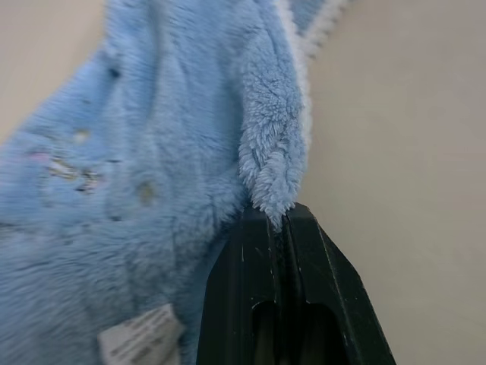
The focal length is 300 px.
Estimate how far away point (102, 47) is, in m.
0.128
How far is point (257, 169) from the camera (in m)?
0.087
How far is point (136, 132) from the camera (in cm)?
11.0
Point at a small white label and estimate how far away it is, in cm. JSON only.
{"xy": [136, 343], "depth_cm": 7.9}
